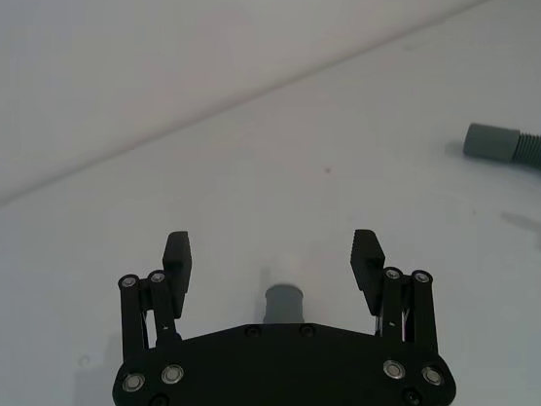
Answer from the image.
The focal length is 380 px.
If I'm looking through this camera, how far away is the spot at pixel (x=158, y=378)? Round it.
Somewhere near 4 inches.
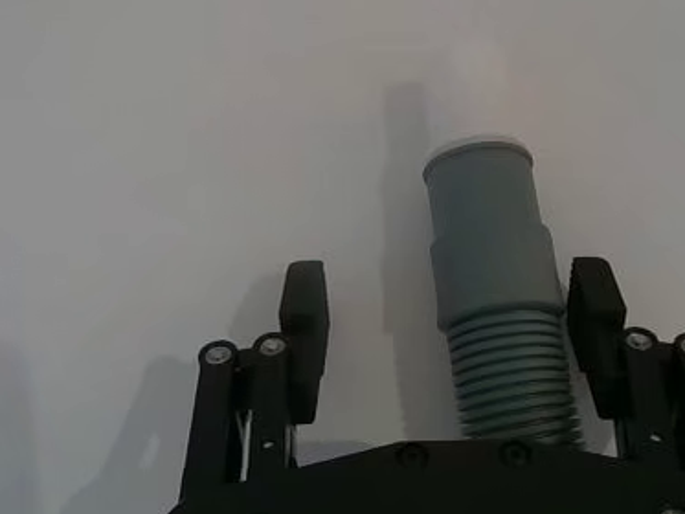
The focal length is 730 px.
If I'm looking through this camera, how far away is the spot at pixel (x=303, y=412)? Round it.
Somewhere near 6 inches.
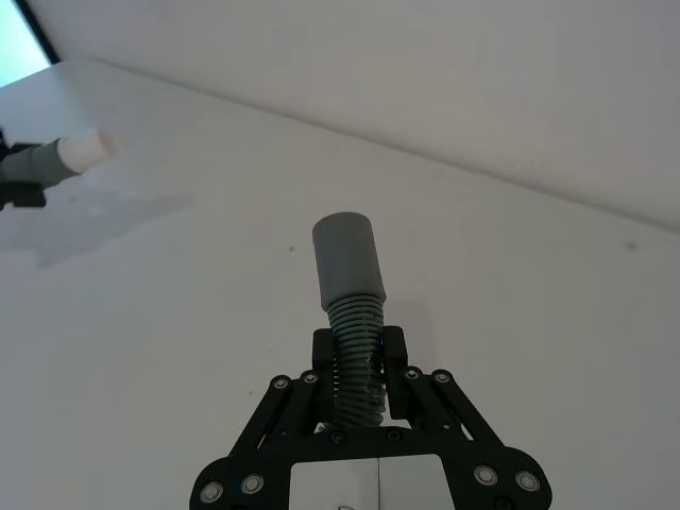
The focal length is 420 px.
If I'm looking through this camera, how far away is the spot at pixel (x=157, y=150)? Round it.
Somewhere near 18 inches.
